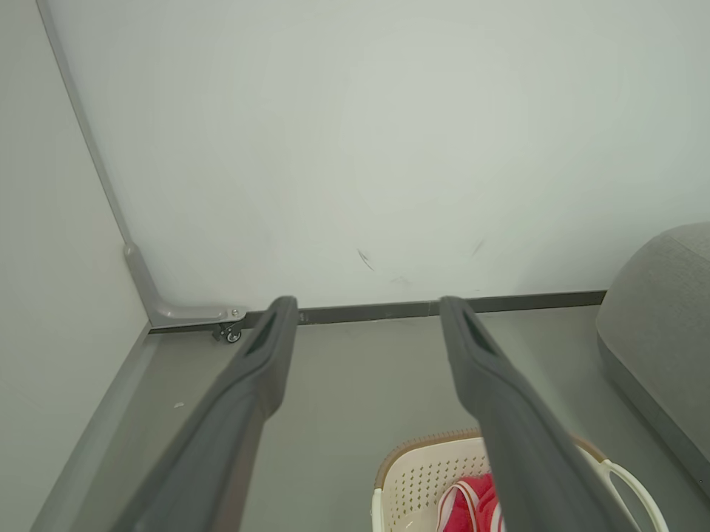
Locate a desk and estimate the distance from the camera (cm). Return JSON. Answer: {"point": null, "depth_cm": null}
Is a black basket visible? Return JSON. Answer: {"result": false}
